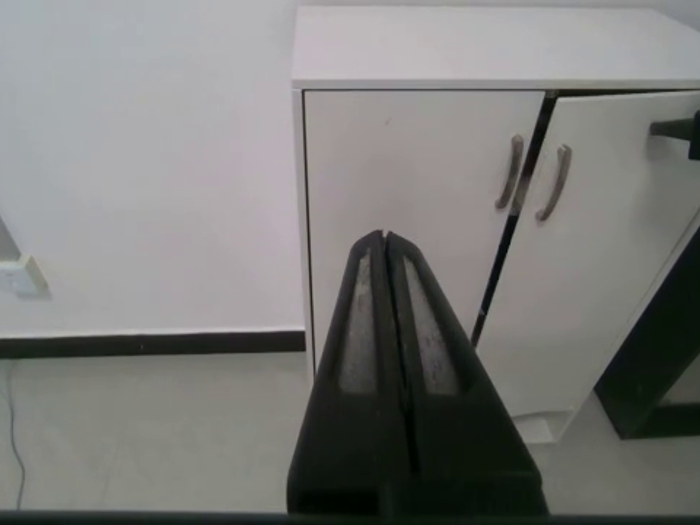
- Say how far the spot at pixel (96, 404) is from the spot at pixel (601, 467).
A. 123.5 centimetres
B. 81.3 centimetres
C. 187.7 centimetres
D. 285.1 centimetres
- A
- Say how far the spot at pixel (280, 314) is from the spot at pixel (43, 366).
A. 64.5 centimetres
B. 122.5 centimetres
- A
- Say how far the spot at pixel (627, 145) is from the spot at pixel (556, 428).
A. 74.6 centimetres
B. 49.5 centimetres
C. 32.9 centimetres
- A
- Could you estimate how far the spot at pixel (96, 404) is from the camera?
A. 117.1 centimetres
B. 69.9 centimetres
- A
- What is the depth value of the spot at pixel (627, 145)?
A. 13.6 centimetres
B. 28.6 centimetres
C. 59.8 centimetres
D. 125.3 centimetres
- C
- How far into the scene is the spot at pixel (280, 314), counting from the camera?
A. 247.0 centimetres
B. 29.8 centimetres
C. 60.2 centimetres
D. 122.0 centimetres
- D
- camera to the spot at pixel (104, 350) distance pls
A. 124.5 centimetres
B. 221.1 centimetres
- A
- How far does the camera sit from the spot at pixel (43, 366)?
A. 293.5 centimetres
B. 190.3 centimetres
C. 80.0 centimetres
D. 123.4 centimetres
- D
